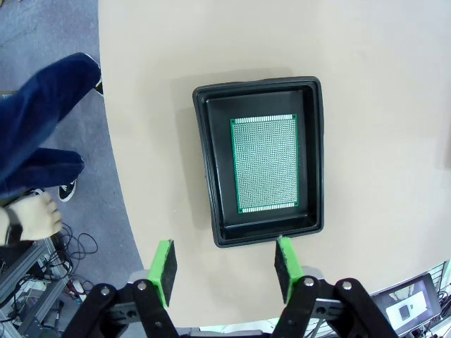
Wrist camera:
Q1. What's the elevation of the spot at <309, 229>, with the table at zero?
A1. 3.0 cm

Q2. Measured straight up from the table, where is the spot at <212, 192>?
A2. 3.0 cm

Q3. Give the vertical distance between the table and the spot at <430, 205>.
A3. 0.0 cm

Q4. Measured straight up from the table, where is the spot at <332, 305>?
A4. 22.4 cm

